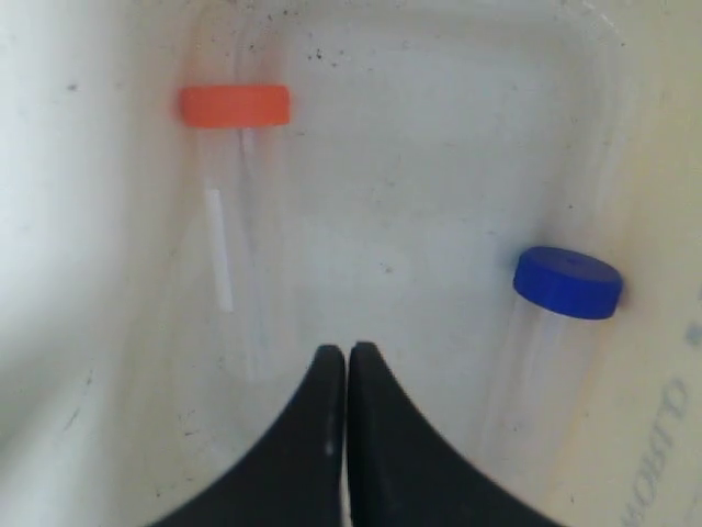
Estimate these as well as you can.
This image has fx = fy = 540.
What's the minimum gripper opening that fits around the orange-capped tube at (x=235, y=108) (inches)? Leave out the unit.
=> 0.5
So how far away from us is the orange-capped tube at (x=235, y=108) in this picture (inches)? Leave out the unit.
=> 6.7
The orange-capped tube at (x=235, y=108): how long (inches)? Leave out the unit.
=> 1.5
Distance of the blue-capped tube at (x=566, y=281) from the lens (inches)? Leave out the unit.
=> 7.1
